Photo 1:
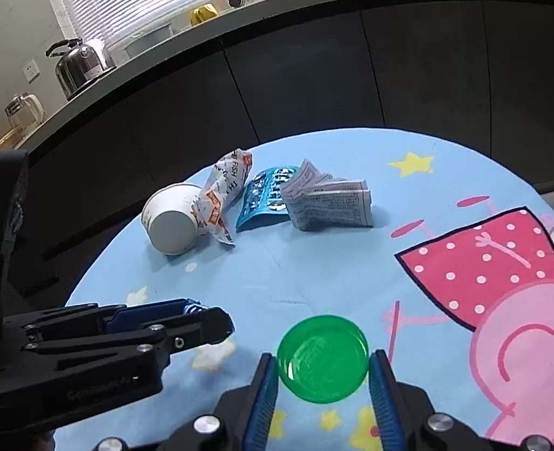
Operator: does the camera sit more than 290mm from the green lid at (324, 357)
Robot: nope
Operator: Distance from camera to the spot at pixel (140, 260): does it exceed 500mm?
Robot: nope
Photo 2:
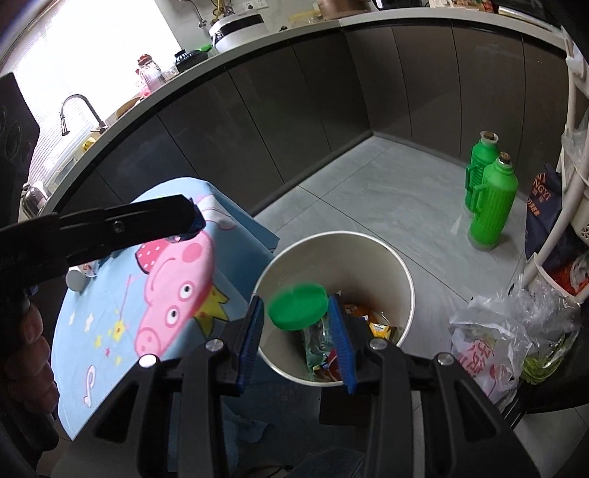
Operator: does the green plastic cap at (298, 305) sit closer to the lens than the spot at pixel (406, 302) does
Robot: yep
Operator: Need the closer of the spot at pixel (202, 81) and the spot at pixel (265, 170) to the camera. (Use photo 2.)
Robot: the spot at pixel (202, 81)
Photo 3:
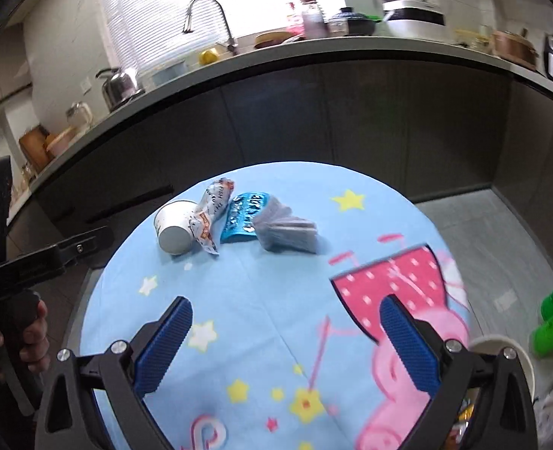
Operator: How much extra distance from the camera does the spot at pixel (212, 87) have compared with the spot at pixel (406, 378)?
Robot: 519mm
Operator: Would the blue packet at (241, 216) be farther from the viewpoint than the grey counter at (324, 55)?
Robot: nope
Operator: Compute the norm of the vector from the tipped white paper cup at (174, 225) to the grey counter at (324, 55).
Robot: 697mm
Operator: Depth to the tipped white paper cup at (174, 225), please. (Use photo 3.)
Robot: 306mm
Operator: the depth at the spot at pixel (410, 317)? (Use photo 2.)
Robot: 193mm
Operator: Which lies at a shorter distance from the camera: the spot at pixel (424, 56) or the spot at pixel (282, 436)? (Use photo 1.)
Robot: the spot at pixel (282, 436)
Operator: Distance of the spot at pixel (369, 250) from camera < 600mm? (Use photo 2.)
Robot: yep
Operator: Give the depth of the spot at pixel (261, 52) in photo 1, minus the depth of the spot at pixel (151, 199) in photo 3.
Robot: -207mm
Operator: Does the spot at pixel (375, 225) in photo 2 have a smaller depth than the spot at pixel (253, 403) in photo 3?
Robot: nope
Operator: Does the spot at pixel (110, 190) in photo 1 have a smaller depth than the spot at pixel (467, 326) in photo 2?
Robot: nope
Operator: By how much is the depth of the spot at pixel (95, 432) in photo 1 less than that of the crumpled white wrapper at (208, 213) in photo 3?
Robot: 120mm
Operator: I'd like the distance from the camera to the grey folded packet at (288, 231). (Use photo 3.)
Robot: 271mm
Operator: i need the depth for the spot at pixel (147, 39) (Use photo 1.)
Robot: 1096mm
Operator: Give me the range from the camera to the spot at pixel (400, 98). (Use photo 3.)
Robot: 688mm
